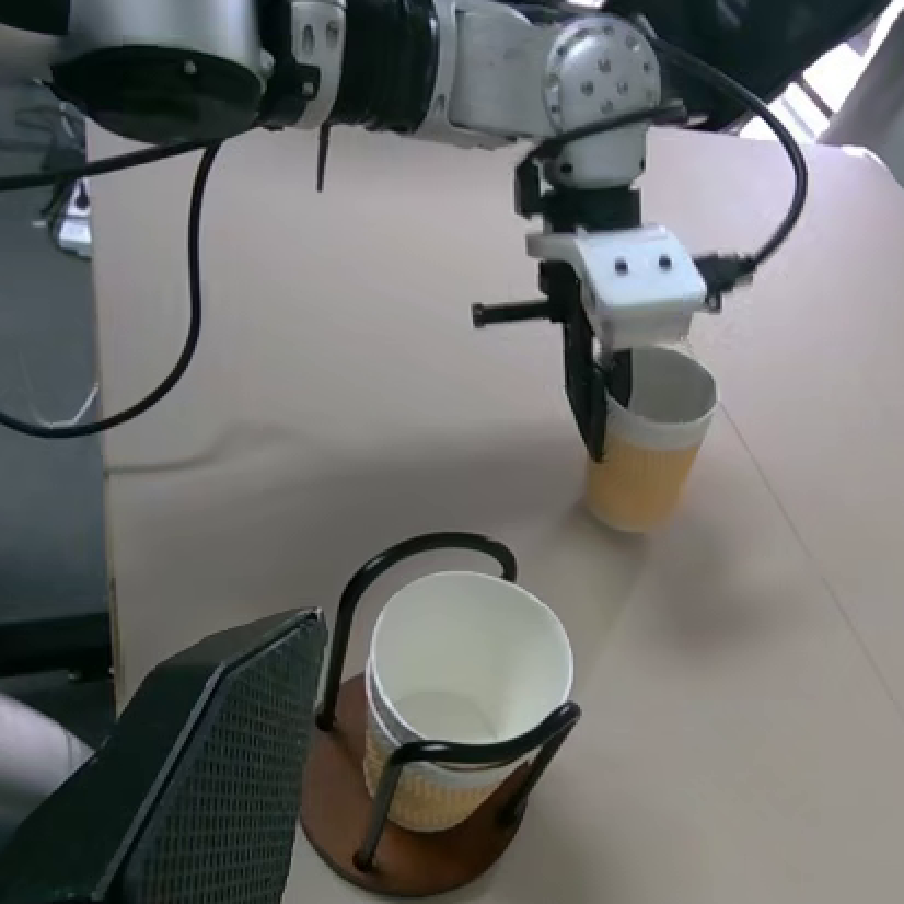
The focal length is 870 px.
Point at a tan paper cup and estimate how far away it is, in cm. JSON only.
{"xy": [651, 445], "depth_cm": 44.4}
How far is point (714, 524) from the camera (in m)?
0.539
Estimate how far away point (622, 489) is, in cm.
47.5
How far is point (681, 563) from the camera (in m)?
0.512
